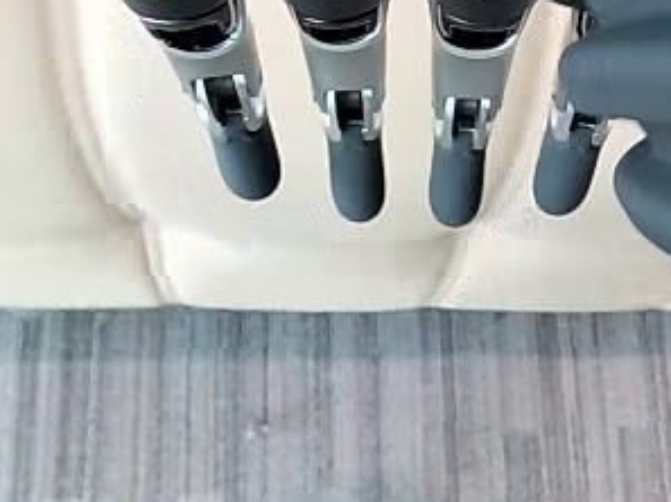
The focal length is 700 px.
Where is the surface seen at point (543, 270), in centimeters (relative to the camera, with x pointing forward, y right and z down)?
(51.0, 15.3, 1.4)

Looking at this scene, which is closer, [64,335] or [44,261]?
[44,261]

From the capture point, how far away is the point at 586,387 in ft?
2.107

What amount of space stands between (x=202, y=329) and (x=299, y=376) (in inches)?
3.86

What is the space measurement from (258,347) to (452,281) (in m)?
0.204

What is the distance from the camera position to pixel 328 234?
0.445 metres

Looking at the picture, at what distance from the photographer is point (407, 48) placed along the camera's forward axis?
1.018 ft

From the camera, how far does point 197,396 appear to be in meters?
0.630

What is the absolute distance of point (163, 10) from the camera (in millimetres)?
126

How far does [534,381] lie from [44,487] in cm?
44.1

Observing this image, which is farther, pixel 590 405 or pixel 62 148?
pixel 590 405

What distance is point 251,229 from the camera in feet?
1.422

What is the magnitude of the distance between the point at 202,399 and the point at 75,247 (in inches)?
8.64

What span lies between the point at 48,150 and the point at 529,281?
34.5 centimetres

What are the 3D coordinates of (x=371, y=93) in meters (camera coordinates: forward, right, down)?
(0.165, 0.009, -0.035)

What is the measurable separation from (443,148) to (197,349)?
507 millimetres

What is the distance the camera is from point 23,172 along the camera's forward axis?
36.4 cm

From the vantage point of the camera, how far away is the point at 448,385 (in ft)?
2.092

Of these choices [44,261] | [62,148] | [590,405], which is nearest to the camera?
[62,148]

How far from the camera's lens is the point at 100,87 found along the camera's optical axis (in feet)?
1.057

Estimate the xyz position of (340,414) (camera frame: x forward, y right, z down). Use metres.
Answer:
(0.625, 0.004, 0.148)

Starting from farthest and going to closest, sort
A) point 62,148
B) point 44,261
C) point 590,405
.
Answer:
point 590,405, point 44,261, point 62,148
